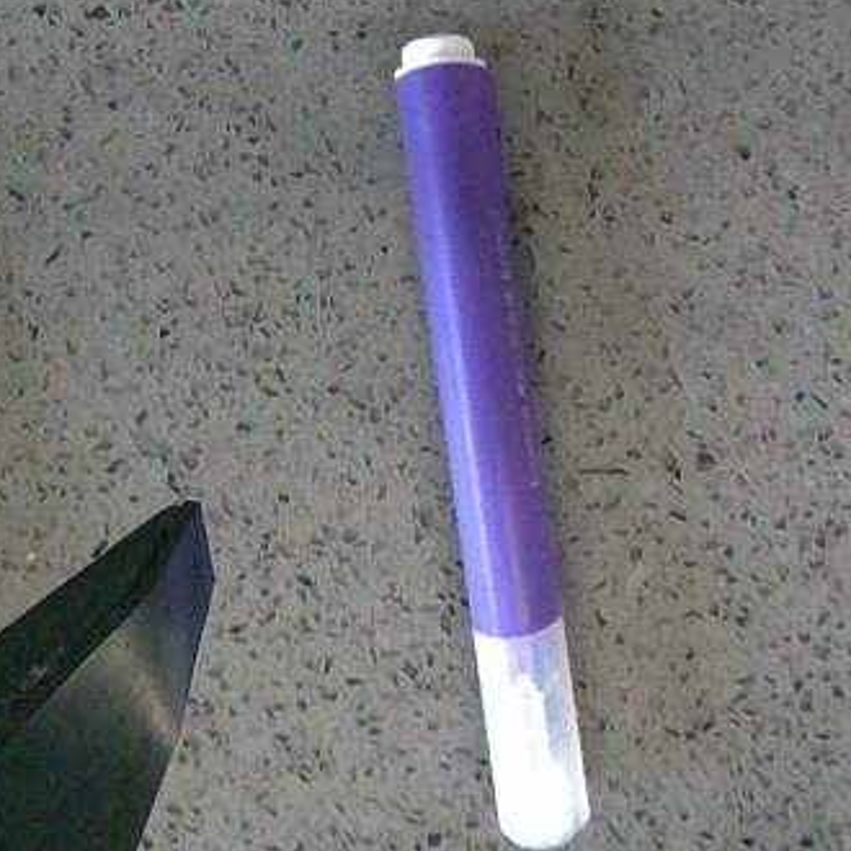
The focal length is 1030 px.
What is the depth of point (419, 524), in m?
0.18
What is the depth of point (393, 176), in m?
0.17
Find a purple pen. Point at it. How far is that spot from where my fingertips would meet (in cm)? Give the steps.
Where the fingertips would meet: at (611, 549), depth ≈ 10.2 cm
Purple pen: at (444, 83), depth ≈ 16.4 cm
Ahead = object depth - fingertip depth = 16.4 - 10.2 = 6.2 cm
Right of the fingertips ≈ -2.1 cm
Down from the fingertips ≈ -6.1 cm
Total distance = √(ahead² + right² + down²) = √(6.2² + (-2.1)² + (-6.1)²) = 8.9 cm
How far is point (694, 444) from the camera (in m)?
0.17
